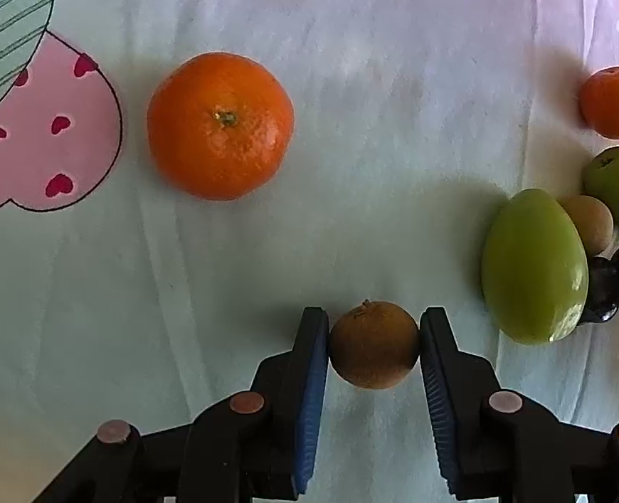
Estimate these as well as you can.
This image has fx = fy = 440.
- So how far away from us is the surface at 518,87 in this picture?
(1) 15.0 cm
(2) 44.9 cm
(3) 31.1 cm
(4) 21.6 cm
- 1
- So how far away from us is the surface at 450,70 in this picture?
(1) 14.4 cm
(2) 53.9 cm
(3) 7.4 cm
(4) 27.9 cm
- 1
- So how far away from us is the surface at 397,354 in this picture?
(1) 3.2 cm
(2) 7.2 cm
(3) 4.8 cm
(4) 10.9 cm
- 4
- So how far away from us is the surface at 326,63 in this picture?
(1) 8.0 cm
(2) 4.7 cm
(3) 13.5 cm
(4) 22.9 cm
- 3
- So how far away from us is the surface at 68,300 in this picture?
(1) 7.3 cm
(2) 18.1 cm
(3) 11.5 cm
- 3
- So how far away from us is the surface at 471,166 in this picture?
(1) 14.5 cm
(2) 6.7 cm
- 1
